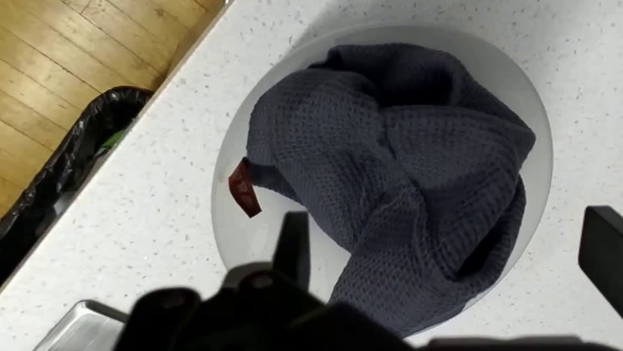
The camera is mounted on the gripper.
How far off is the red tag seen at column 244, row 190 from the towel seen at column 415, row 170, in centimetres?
~9.9 cm
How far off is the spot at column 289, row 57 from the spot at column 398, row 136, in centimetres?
~10.0 cm
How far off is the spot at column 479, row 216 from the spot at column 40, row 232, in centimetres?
~73.7 cm
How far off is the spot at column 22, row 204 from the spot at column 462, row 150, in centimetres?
~68.5 cm
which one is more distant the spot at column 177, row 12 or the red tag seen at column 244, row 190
the spot at column 177, row 12
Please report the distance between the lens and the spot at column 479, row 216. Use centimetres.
~23.2 cm
